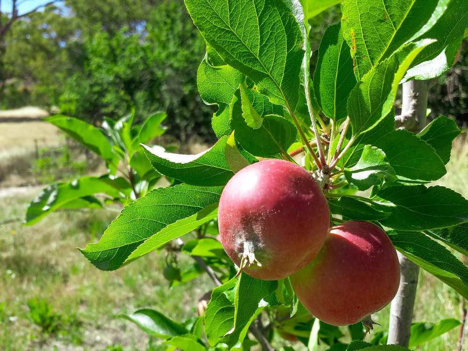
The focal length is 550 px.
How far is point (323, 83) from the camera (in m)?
0.31
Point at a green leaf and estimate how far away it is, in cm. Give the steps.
Pixel: (149, 222)
Edges: (88, 258), (221, 188)
Apparent size = sqrt((221 - 88)^2 + (258 - 188)^2) = 150 px
Physical size: about 8.0 cm
Distance from the camera = focal length * physical size / apparent size = 550 * 8.0 / 150 = 29.3 cm
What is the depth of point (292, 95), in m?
0.28
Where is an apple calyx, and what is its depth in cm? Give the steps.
Pixel: (248, 257)
Edges: (237, 276), (252, 242)
Apparent size = sqrt((252 - 237)^2 + (276 - 242)^2) = 37 px
Physical size: about 1.6 cm
Distance from the camera = focal length * physical size / apparent size = 550 * 1.6 / 37 = 23.8 cm
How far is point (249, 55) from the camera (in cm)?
26.9
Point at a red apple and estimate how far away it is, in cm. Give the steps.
Pixel: (273, 218)
Edges: (267, 279), (277, 159)
Apparent size = sqrt((277 - 267)^2 + (279 - 159)^2) = 120 px
Physical size: about 5.2 cm
Distance from the camera = focal length * physical size / apparent size = 550 * 5.2 / 120 = 23.8 cm
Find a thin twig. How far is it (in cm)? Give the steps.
Pixel: (313, 118)
Edges: (303, 65), (320, 168)
Apparent size = sqrt((320 - 303)^2 + (168 - 65)^2) = 104 px
Physical size: about 5.4 cm
Distance from the camera = focal length * physical size / apparent size = 550 * 5.4 / 104 = 28.6 cm
